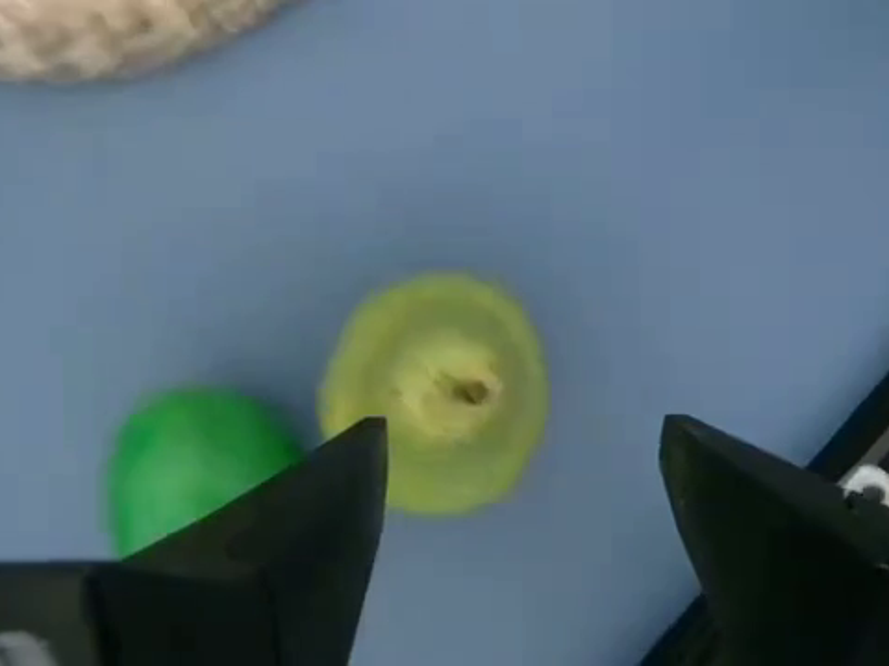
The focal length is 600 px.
Which direction, left or right, would you tug the lime to get it farther from the middle of the image?
Left

Would pushing the pear toward the lime send it rightward in this image?
No

